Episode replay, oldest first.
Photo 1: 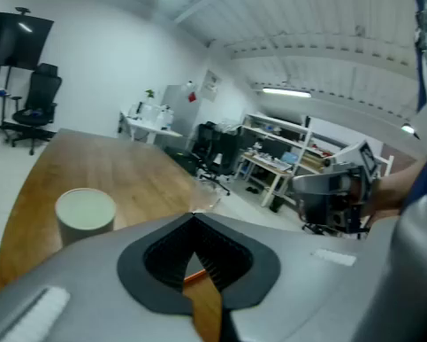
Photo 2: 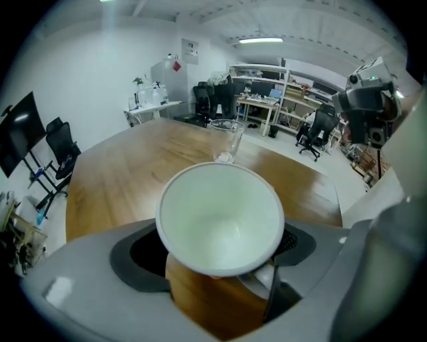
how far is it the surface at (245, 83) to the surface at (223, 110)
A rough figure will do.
200 cm
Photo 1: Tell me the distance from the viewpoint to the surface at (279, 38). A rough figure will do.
157 cm
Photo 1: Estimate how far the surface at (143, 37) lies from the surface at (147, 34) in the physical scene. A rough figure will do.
10 cm
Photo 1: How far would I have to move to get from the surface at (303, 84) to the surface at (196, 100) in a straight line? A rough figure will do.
263 cm
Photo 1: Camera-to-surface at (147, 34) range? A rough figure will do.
139 cm
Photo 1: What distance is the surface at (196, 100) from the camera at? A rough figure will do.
214 cm
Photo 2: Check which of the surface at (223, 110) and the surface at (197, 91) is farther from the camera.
The surface at (197, 91)
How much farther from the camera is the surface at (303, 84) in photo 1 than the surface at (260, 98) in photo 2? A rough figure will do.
43 cm
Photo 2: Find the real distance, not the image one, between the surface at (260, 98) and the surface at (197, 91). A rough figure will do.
159 cm
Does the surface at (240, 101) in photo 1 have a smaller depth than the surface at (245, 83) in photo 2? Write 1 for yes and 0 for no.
0
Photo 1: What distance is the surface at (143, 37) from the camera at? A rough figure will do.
138 cm
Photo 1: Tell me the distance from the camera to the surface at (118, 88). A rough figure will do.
158 cm
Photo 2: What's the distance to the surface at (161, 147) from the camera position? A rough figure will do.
35 cm
